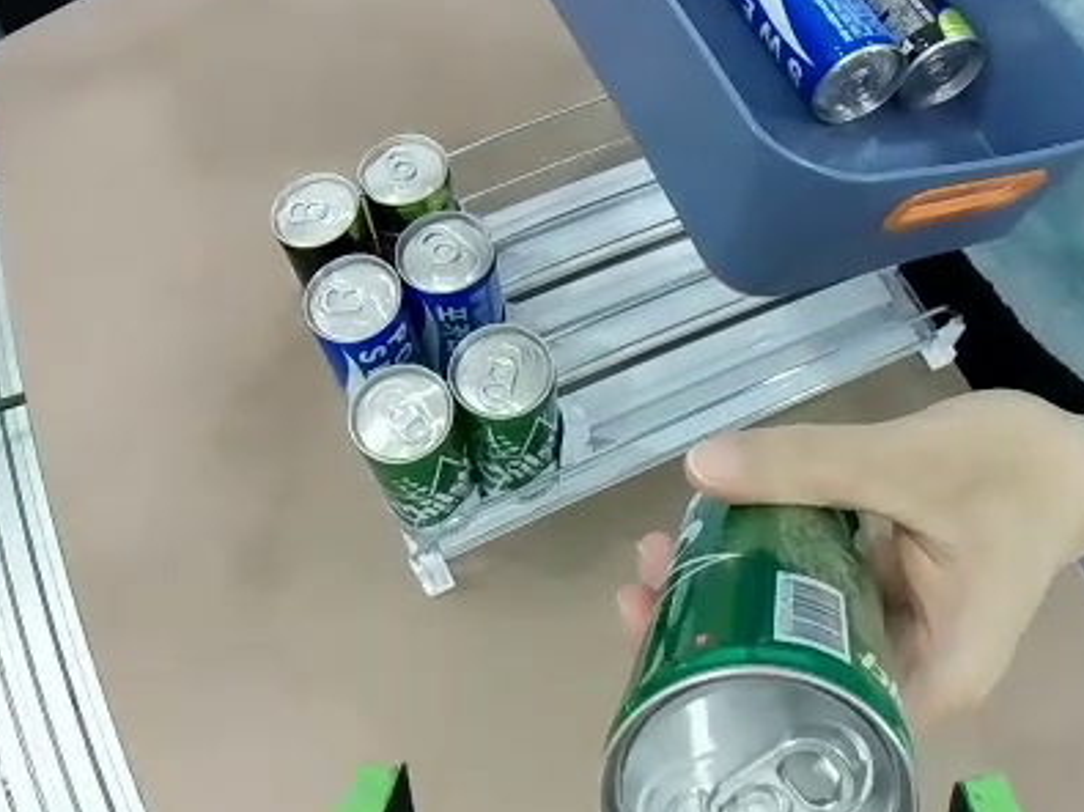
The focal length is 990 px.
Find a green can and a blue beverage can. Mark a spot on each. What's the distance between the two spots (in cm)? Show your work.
Green can: pixel (404, 429), depth ~ 46.2 cm
Blue beverage can: pixel (448, 248), depth ~ 49.4 cm
Gap across the image ~ 9.9 cm
Depth gap = 49.4 - 46.2 = 3.2 cm
Distance = sqrt(gap across the image**2 + depth gap**2) = sqrt(9.9**2 + 3.2**2) = 10.4 cm
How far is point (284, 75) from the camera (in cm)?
69.7
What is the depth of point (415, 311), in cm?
51.1
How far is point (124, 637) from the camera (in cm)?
55.9
